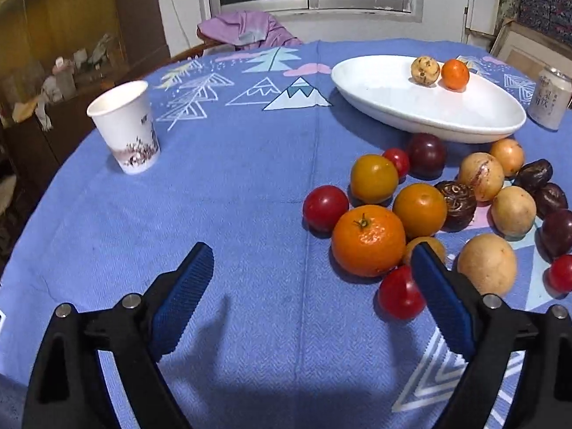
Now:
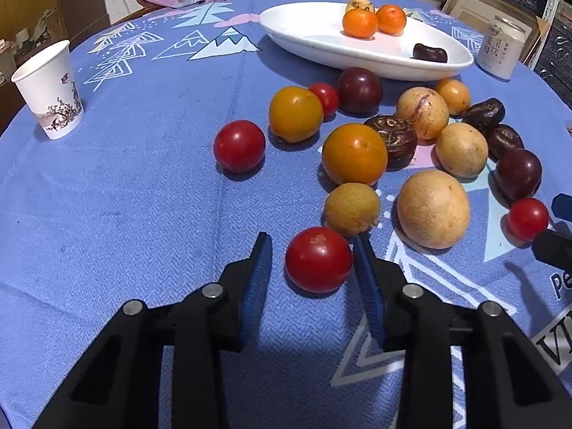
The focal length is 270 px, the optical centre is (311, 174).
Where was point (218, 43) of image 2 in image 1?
[290, 94]
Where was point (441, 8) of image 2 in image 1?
[490, 48]
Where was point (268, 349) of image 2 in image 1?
[344, 380]
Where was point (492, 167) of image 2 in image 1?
[539, 224]
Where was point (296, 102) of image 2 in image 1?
[377, 171]
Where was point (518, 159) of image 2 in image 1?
[561, 219]
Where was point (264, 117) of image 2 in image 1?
[344, 178]
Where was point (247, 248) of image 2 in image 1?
[331, 297]
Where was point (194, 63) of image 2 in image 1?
[270, 114]
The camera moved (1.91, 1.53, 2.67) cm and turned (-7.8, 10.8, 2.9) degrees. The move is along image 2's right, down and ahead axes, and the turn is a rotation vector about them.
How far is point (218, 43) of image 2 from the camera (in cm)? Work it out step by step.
Match in image 1: (290, 94)
Lens distortion: too large to triangulate
Estimated depth ≈ 30.7 cm
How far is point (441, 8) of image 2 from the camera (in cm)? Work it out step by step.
Match in image 1: (490, 48)
Lens distortion: too large to triangulate
Estimated depth ≈ 128.4 cm
